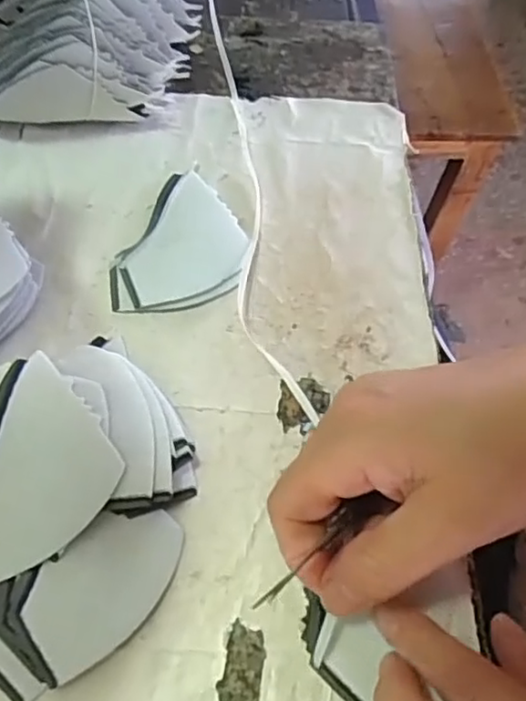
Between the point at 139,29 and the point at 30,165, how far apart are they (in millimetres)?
103

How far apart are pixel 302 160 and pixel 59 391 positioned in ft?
0.70

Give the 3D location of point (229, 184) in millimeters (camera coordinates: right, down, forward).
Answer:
(-20, -99, 382)

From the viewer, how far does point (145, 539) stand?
0.28 m

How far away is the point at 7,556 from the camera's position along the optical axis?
25.9 cm

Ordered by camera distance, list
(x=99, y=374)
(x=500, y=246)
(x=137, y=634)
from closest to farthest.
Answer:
(x=137, y=634) < (x=99, y=374) < (x=500, y=246)

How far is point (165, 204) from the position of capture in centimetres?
36.6

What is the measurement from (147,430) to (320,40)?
329mm

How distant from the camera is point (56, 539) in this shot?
0.856 feet

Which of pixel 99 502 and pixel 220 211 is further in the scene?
pixel 220 211

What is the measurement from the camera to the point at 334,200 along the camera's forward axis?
1.270ft

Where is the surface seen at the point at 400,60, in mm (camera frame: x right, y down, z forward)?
(178, -377, 846)

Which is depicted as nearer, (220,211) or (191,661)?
(191,661)

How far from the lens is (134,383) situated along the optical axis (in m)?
0.29

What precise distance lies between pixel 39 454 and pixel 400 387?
15.0 cm

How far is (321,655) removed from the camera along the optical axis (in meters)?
0.26

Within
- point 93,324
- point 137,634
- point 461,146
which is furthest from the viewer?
point 461,146

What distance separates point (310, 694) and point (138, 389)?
140 millimetres

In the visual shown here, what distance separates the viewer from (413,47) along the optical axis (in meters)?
0.87

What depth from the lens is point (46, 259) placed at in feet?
1.13

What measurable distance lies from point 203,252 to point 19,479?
152mm

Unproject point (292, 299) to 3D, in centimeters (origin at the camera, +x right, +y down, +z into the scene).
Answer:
(1.5, -2.8, 34.8)

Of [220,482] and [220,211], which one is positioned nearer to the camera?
[220,482]
